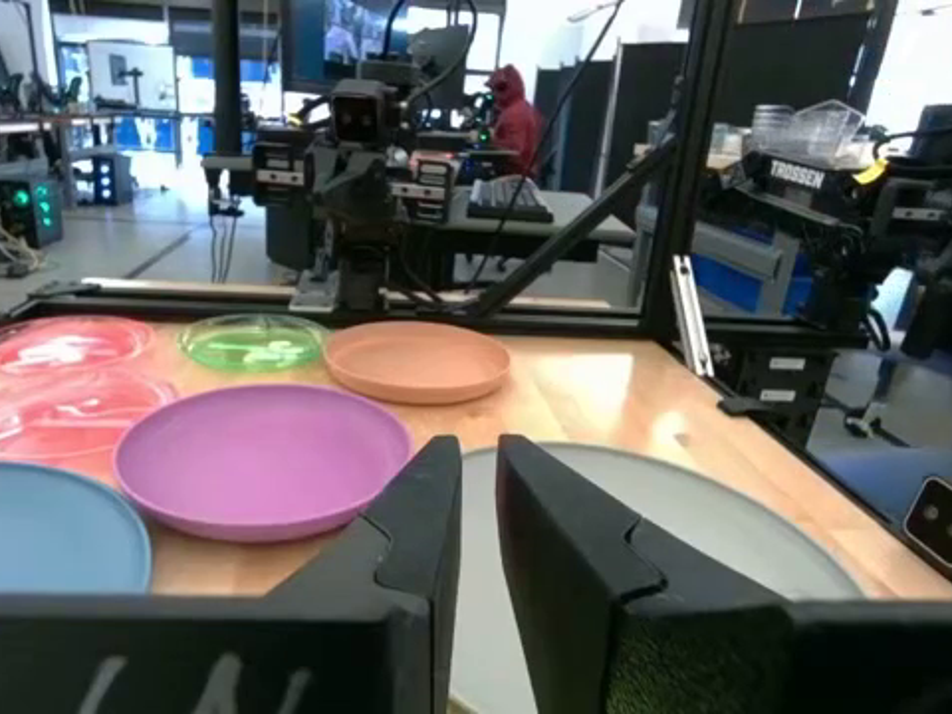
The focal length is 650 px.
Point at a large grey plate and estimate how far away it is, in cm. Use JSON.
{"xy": [685, 502], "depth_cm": 43.1}
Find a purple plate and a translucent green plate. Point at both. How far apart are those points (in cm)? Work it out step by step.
Purple plate: at (252, 465), depth ≈ 44.9 cm
Translucent green plate: at (237, 344), depth ≈ 64.9 cm
Difference across the image ≈ 11.3 cm
Depth difference = 64.9 − 44.9 = 20.0 cm
Straight-line distance = √(difference across the image² + depth difference²) = √(11.3² + 20.0²) = 23.0 cm
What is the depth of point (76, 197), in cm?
481.5
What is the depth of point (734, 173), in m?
0.899
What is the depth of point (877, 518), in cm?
44.3
